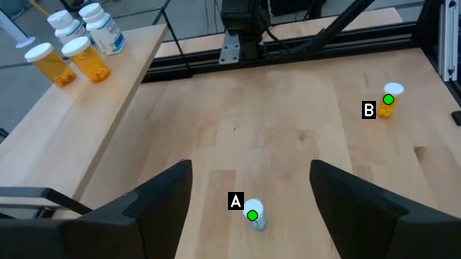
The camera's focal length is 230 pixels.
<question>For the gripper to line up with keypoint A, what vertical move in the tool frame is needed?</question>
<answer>You need 5.6 inches down.</answer>
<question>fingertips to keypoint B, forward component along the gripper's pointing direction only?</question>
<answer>Around 10.6 inches forward.</answer>
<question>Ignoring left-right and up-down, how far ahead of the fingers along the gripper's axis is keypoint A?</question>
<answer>About 5.6 inches.</answer>
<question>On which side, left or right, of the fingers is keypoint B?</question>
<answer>For keypoint B, it's right.</answer>
